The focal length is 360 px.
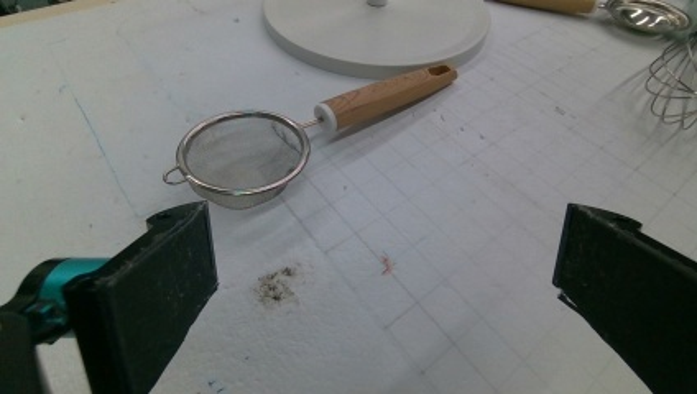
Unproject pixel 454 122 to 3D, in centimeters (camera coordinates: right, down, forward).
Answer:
(7.4, -5.2, 25.0)

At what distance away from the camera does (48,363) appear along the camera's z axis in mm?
143

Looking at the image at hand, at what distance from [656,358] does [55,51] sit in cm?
39.3

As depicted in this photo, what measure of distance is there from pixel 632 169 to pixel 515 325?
0.481 ft

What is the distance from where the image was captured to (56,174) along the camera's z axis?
0.21 m

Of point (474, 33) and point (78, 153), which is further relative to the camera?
point (474, 33)

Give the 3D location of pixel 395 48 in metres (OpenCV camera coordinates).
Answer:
(0.037, -0.119, 0.285)

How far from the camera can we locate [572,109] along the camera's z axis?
0.870ft

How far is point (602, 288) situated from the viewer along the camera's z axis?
81 mm

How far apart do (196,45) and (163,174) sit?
5.68 inches

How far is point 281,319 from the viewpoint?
16.3 centimetres

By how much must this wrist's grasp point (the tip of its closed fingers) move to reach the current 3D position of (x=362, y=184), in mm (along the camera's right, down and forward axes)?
(-2, -15, 99)

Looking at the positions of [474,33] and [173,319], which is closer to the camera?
[173,319]

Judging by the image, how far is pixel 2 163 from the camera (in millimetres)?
211

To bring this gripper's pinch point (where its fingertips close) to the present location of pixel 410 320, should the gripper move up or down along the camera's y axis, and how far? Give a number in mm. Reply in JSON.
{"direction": "down", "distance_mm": 50}

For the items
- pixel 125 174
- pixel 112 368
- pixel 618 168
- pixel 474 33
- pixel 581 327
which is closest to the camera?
pixel 112 368

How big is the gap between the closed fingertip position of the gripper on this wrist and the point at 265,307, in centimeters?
8.3

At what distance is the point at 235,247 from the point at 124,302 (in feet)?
0.42

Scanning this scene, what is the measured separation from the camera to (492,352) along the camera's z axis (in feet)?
0.52

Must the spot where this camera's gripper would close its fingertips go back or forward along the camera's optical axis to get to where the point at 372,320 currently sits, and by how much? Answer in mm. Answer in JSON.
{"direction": "forward", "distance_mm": 51}

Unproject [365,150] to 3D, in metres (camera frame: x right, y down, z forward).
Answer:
(0.011, -0.030, 0.230)

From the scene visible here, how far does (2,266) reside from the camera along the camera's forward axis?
0.17 m

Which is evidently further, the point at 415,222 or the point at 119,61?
the point at 119,61

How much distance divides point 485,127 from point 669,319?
20.0 centimetres

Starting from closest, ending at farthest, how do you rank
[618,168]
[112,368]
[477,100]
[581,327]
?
[112,368]
[581,327]
[618,168]
[477,100]

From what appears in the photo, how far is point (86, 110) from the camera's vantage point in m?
0.24

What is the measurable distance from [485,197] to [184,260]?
6.97 inches
